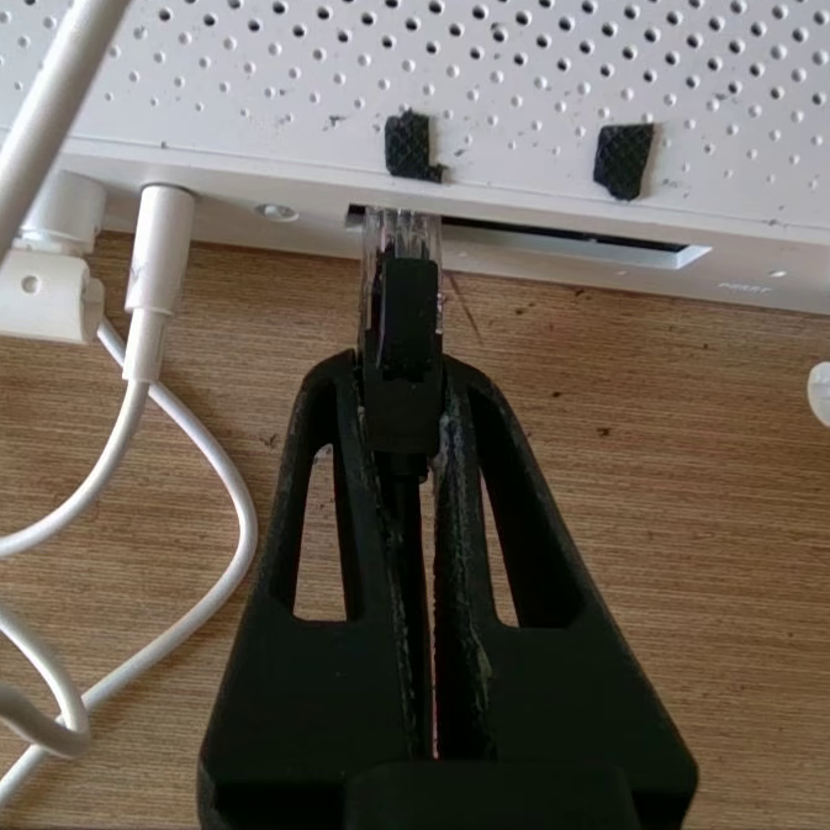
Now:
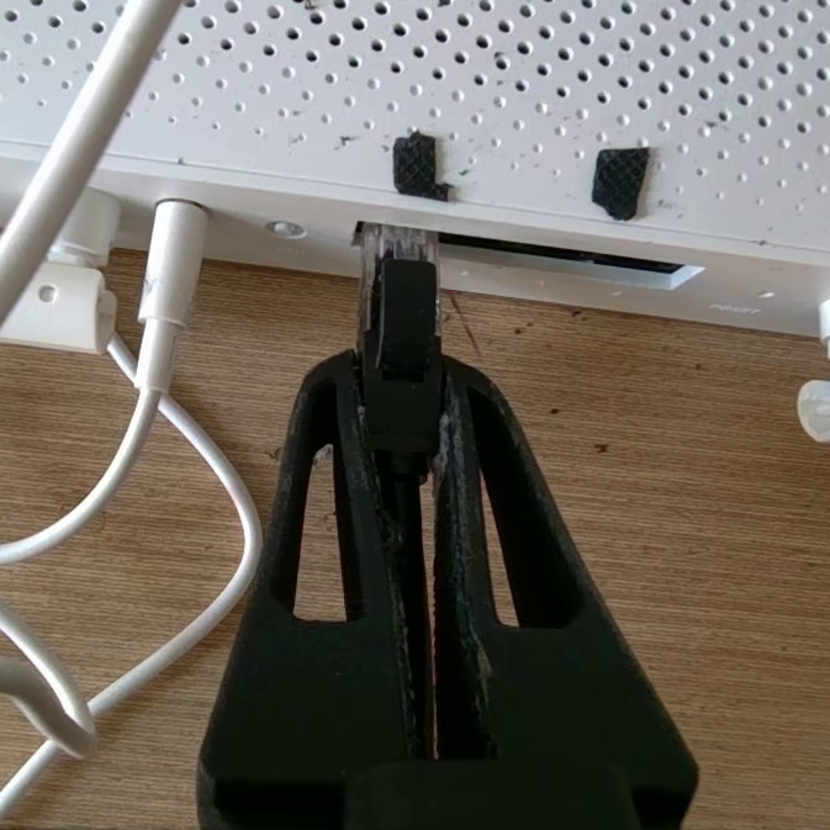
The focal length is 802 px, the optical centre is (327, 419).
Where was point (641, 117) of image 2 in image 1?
[646, 91]
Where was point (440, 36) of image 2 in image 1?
[434, 7]
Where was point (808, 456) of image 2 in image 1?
[818, 438]
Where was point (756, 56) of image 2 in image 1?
[769, 22]
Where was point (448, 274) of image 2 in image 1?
[446, 255]
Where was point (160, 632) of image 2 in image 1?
[156, 621]
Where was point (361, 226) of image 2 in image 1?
[355, 211]
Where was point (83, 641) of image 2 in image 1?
[79, 631]
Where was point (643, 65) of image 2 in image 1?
[648, 35]
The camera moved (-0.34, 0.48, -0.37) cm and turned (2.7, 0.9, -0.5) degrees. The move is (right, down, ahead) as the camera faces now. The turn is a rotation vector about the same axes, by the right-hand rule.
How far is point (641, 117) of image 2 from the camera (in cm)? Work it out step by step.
Match in image 1: (646, 91)
Lens distortion: small
Corrected for the turn = (646, 91) rotated by (-2.7, -0.9, 0.5) degrees = (629, 139)
Parallax in y = 139 − 117 = 22 px
Pixels from centre = 139 − 419 = -280 px
Depth = (focal length × move down − pixels from centre × move ahead) / parallax = (802 × 0.48 − (-280) × (-0.37)) / 22 = (384.96 − 103.6) / 22 = 281.36 / 22 = 12.8 cm
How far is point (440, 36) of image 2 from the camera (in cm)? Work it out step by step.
Match in image 1: (434, 7)
Lens distortion: small
Corrected for the turn = (434, 7) rotated by (-2.7, -0.9, 0.5) degrees = (422, 55)
Parallax in y = 55 − 36 = 19 px
Pixels from centre = 55 − 419 = -364 px
Depth = (focal length × move down − pixels from centre × move ahead) / parallax = (802 × 0.48 − (-364) × (-0.37)) / 19 = (384.96 − 134.68) / 19 = 250.28 / 19 = 13.2 cm
